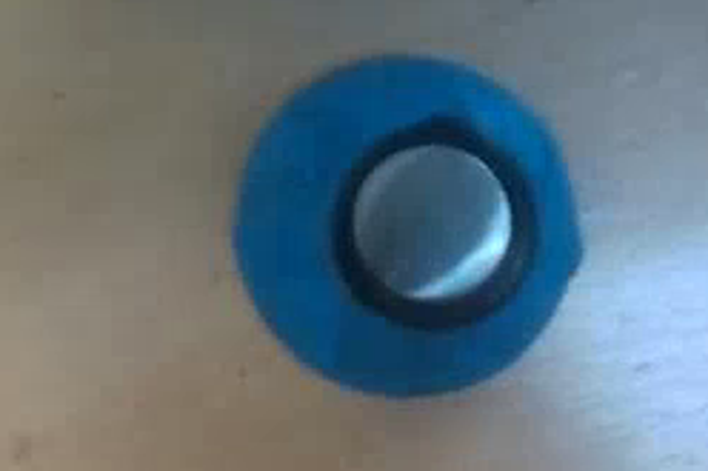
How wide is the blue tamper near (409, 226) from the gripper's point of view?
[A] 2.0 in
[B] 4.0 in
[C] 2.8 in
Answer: A
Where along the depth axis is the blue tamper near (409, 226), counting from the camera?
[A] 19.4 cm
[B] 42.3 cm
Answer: A
